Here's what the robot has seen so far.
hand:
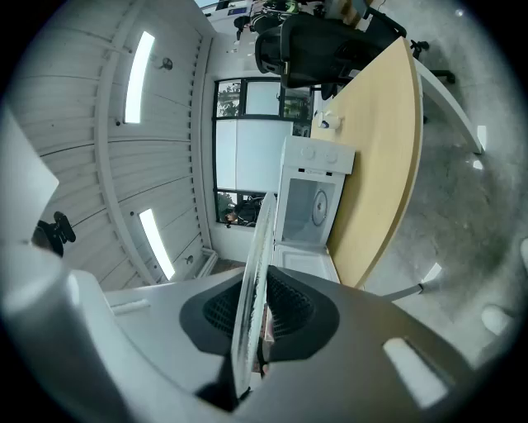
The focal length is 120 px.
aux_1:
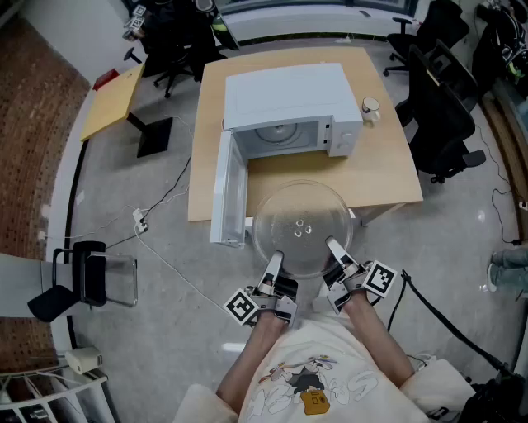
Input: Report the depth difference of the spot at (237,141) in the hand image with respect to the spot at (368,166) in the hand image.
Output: ~2.09 m.
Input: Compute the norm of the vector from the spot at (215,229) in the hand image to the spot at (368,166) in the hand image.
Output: ~3.33 m.
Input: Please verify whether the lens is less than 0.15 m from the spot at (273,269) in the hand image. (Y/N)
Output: Y.
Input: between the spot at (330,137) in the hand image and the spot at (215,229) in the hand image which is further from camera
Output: The spot at (215,229) in the hand image.
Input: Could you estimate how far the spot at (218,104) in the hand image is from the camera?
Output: ~2.11 m.
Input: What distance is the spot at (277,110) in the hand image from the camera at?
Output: ~2.08 m.
